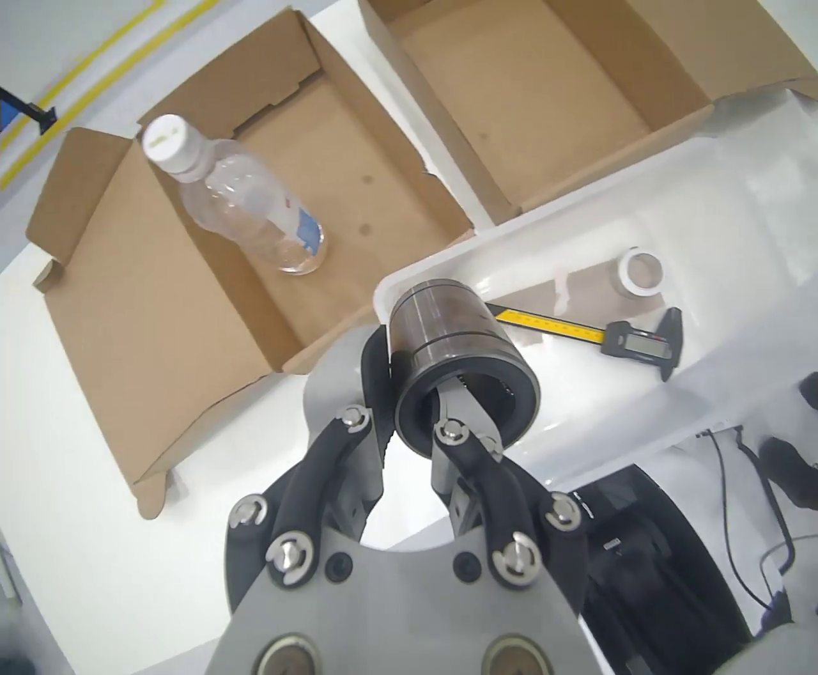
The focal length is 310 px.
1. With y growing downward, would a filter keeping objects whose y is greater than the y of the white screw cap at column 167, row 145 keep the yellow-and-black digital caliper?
yes
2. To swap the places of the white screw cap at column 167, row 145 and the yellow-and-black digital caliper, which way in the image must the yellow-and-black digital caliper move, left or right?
left
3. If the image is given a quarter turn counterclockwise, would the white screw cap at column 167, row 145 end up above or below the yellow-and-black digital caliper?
below
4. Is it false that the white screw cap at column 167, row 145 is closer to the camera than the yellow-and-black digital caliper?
no
